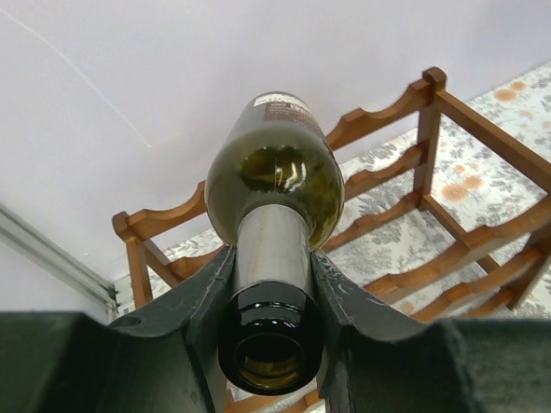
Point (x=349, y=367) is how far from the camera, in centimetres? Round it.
7 cm or so.
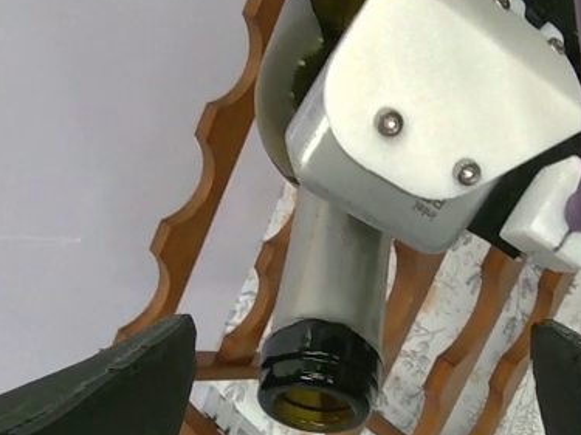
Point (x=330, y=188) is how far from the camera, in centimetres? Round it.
12 cm or so.
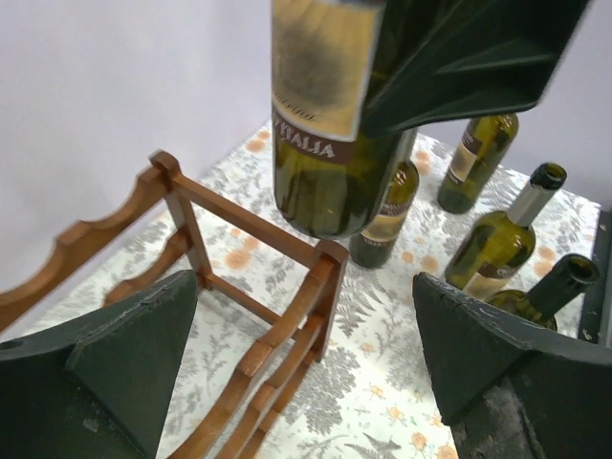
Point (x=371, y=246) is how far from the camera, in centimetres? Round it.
58 cm or so.
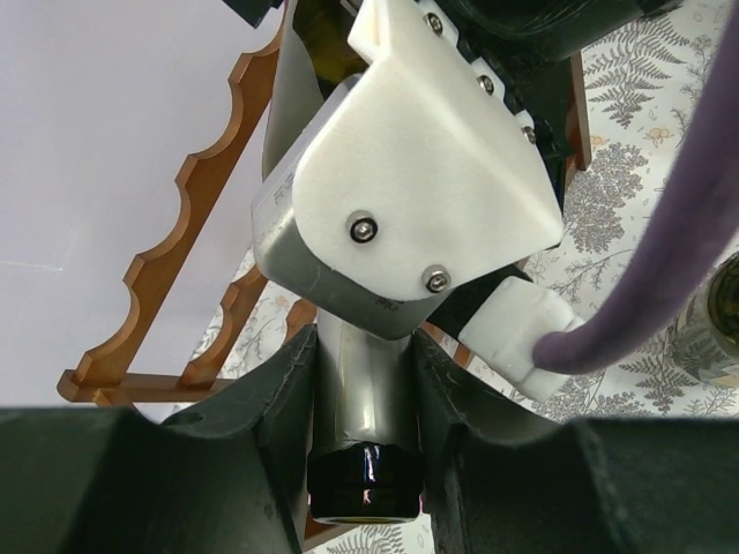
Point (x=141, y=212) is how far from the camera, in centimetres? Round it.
53 cm or so.
